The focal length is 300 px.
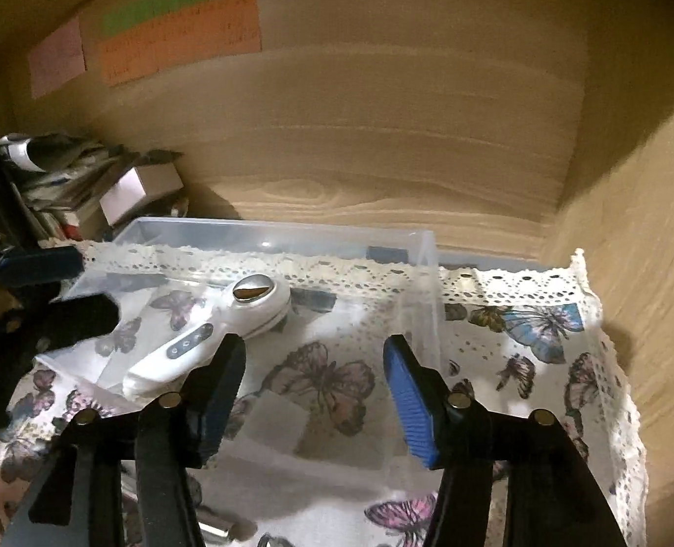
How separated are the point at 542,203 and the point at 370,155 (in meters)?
0.196

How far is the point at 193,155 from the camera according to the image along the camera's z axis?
29.0cm

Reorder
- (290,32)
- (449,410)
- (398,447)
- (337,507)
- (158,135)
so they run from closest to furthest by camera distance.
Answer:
(449,410), (337,507), (398,447), (290,32), (158,135)

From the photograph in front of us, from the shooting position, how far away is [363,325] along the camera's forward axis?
0.238 m

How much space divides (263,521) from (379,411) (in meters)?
0.103

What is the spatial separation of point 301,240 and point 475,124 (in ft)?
0.631

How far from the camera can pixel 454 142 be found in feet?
0.825

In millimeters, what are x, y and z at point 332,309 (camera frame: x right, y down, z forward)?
(-4, 30, 251)

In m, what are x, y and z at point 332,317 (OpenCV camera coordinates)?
(-0.004, 0.036, 0.244)

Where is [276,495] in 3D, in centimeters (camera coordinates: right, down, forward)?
(-3.2, 13.0, 14.1)

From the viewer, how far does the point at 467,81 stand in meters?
0.210

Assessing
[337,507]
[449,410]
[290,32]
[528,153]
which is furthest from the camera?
[528,153]

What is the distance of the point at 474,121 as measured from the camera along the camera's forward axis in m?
0.234

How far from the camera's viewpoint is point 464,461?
0.056m

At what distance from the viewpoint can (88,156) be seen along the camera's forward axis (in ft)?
0.814

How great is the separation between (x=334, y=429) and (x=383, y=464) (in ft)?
0.129

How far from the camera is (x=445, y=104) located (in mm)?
229

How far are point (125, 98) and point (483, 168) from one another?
39.6 centimetres

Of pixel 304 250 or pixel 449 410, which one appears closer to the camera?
pixel 449 410

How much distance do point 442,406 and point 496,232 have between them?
28.6 centimetres

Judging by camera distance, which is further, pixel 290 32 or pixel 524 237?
pixel 524 237

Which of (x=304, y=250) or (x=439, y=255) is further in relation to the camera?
(x=439, y=255)

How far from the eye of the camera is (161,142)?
280 mm
